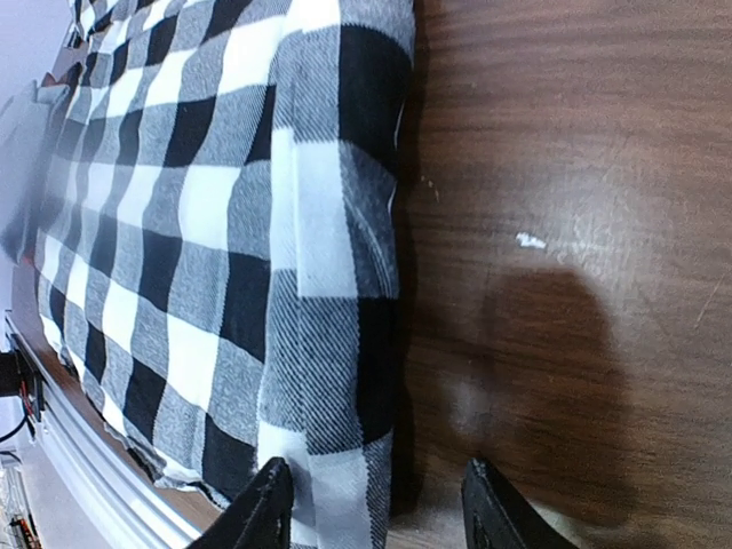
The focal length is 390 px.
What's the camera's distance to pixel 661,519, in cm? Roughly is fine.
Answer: 8 cm.
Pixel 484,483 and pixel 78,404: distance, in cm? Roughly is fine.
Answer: 36 cm.
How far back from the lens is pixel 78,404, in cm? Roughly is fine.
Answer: 27 cm.
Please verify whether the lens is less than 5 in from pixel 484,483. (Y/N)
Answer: Y.
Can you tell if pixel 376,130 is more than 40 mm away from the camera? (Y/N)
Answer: Y.
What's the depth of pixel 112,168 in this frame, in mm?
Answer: 230 mm.
